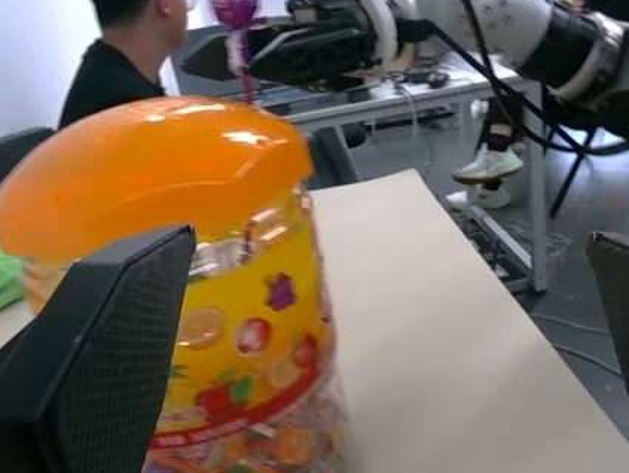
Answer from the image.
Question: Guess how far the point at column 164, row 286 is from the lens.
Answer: About 8.9 centimetres

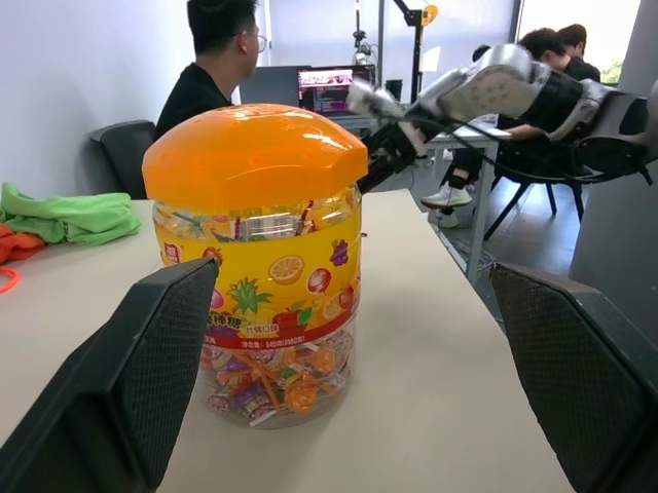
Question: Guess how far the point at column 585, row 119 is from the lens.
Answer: About 37.8 centimetres

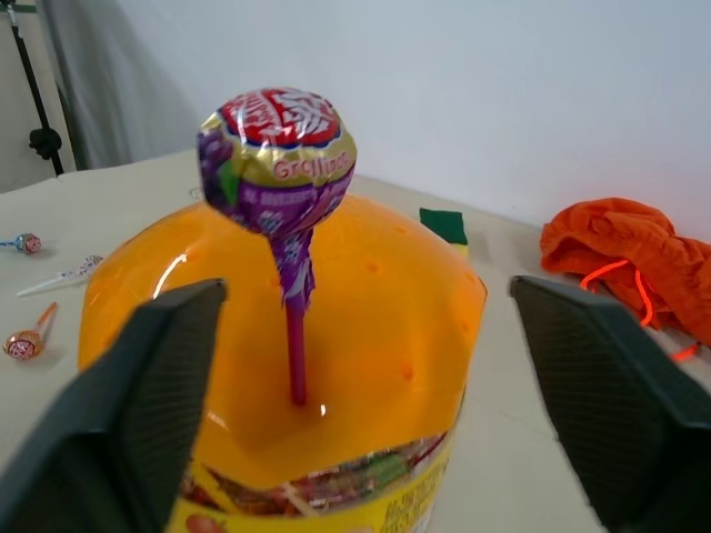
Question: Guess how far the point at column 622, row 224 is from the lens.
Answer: About 48.5 centimetres

